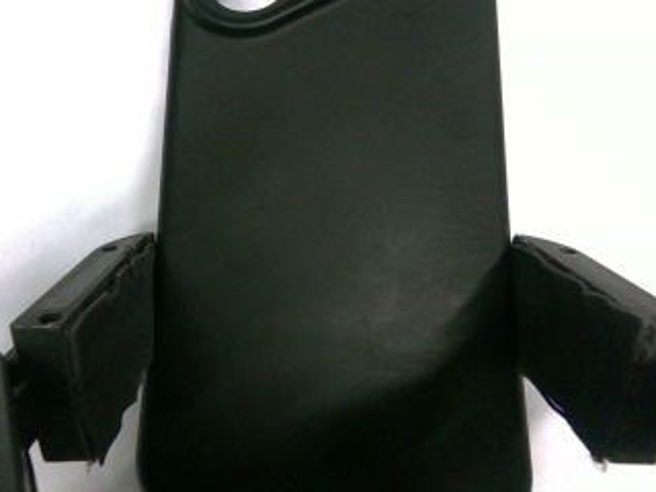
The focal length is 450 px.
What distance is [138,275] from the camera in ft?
0.27

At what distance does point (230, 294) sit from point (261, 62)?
0.05m

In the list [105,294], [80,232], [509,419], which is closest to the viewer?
[105,294]

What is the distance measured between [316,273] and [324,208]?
0.045ft

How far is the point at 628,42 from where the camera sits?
14.4 cm

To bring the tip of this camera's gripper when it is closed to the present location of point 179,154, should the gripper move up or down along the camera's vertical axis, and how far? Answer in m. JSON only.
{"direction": "up", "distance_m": 0.028}

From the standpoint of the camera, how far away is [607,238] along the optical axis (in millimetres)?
129

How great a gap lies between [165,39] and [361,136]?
0.246 feet

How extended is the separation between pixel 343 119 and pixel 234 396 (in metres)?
0.06

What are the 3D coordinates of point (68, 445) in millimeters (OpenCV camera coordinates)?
(-39, 30, 63)

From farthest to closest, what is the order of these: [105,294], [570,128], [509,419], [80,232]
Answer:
[570,128] → [80,232] → [509,419] → [105,294]

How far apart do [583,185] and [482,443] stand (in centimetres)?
8.3

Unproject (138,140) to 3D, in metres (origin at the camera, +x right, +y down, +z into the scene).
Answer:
(-0.054, -0.030, 0.122)

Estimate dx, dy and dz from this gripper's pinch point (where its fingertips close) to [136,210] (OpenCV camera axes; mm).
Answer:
(-53, -18, 5)

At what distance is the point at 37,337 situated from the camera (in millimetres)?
58

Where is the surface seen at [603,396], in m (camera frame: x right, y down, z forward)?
(0.041, 0.023, 0.071)

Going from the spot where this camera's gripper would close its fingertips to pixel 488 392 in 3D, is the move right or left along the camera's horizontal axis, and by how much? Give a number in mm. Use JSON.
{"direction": "right", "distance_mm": 31}

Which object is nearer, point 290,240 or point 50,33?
point 290,240

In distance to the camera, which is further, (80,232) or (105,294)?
(80,232)

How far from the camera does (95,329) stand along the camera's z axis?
66 millimetres

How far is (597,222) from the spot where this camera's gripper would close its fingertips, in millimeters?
79

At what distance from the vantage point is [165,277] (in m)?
0.09

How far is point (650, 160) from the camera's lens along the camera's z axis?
0.450 ft

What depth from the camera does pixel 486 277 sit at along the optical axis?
0.09 meters

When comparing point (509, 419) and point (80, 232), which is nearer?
point (509, 419)

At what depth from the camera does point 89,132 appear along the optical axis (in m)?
0.12

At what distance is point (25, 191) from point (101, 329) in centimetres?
7.3
